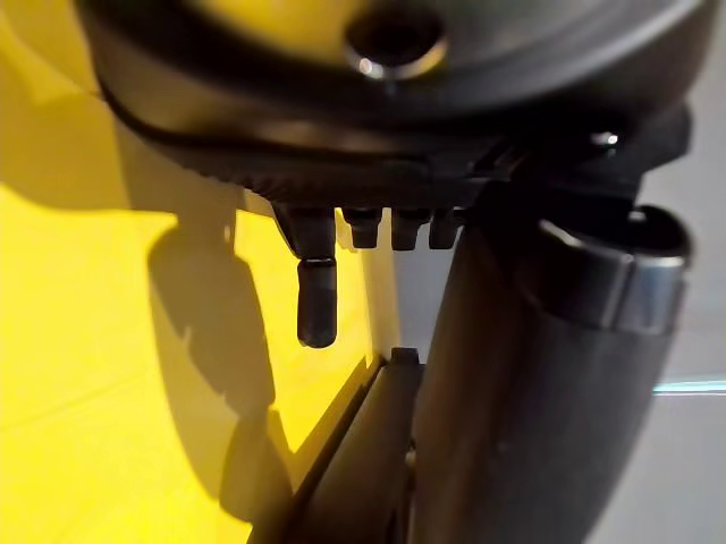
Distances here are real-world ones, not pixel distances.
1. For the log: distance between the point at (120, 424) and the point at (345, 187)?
8.0 cm.
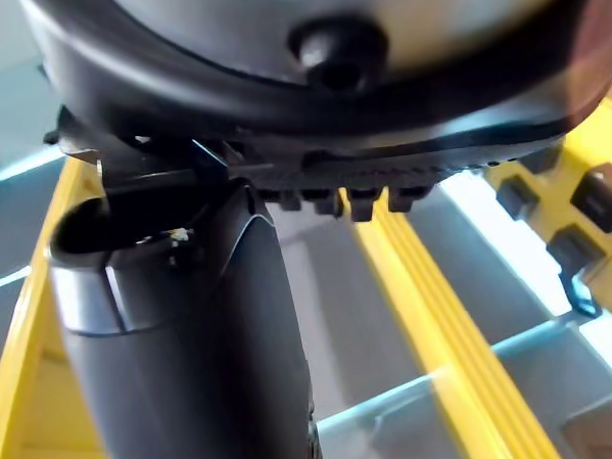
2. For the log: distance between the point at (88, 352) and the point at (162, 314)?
1.5 cm.
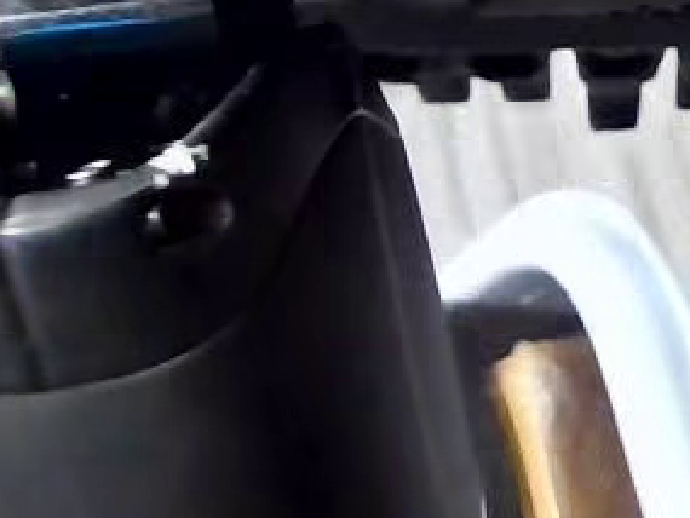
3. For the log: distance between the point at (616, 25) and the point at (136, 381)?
5.1 cm.
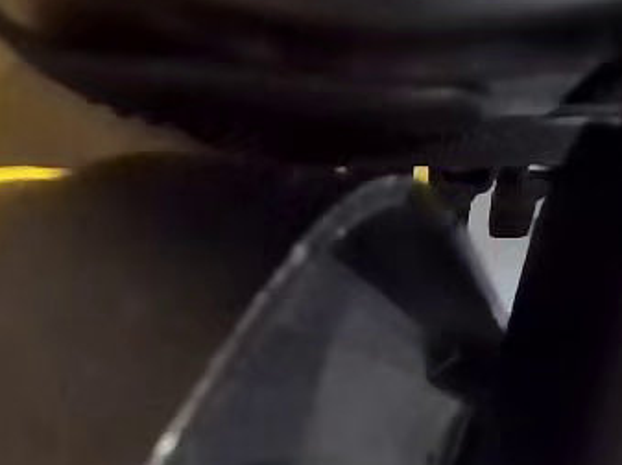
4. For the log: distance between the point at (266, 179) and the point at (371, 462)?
5.0 cm.
